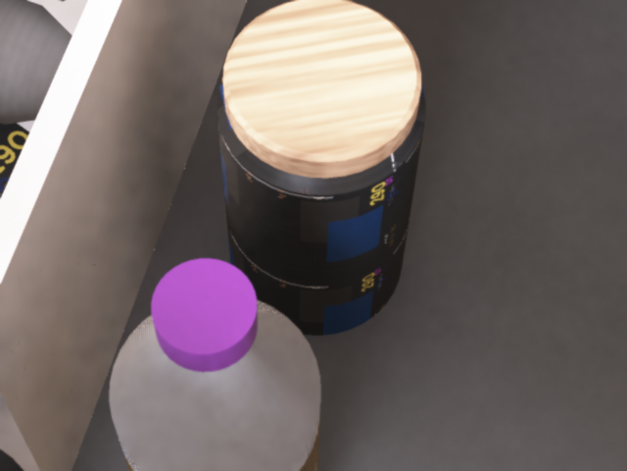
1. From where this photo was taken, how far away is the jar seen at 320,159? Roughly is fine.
About 478 millimeters
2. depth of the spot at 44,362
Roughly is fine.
About 500 millimeters
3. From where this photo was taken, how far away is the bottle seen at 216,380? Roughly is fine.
About 400 millimeters
